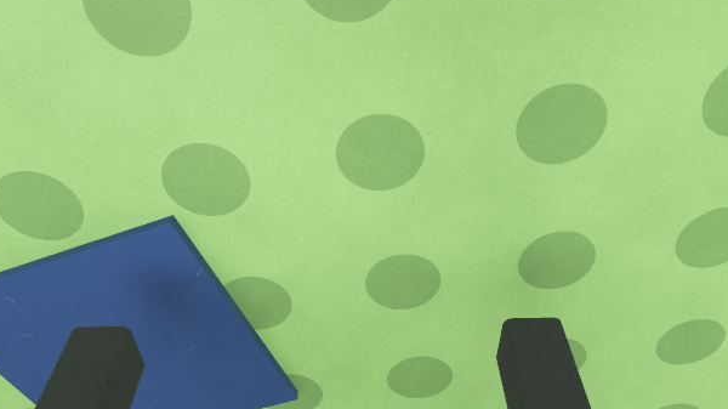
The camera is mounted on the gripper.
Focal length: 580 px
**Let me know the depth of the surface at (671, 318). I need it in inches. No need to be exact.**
That's 6 in.

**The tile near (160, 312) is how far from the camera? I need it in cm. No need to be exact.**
Around 14 cm.

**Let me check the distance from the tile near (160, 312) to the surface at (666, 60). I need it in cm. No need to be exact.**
Estimated: 12 cm.

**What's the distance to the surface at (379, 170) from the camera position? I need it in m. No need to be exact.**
Approximately 0.12 m.

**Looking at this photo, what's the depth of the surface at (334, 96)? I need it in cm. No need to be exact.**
The depth is 11 cm.

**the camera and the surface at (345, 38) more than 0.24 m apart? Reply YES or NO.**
NO.

